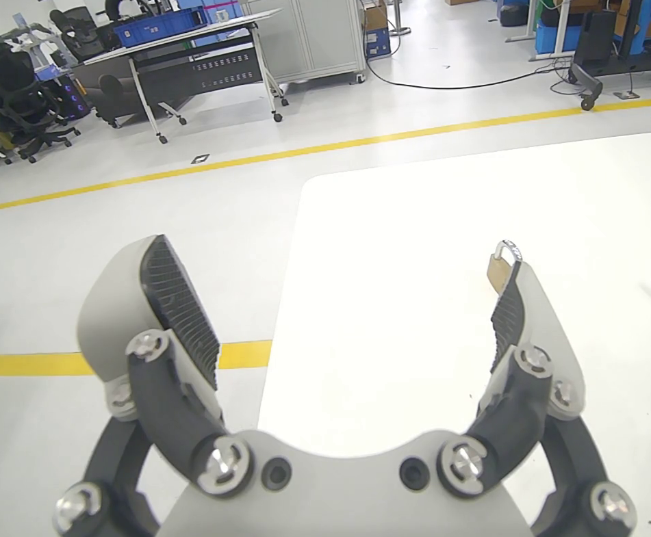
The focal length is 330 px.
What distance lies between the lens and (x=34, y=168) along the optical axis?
3425 millimetres

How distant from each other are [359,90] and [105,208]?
2.214m

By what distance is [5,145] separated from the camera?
148.93 inches

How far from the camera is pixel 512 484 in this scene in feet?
0.729

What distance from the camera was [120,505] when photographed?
6.8 cm

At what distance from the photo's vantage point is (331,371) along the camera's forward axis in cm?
31.4

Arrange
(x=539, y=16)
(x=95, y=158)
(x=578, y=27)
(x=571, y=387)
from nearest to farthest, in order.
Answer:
(x=571, y=387), (x=578, y=27), (x=539, y=16), (x=95, y=158)

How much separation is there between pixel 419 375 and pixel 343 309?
0.104 meters

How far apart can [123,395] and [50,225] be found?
9.815 ft

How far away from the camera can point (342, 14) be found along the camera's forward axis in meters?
2.573

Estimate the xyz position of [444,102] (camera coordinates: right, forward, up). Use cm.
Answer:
(88.3, 228.7, 123.7)

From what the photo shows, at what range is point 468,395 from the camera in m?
0.268

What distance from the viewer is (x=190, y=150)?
9.005ft

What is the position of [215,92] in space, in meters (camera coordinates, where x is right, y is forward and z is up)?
(-1.271, 3.716, 2.020)

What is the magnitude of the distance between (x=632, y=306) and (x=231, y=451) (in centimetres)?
37.0

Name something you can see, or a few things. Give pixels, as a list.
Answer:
- lock (502, 271)

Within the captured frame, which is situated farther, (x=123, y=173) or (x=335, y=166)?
(x=123, y=173)

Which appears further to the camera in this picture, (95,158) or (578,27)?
(95,158)
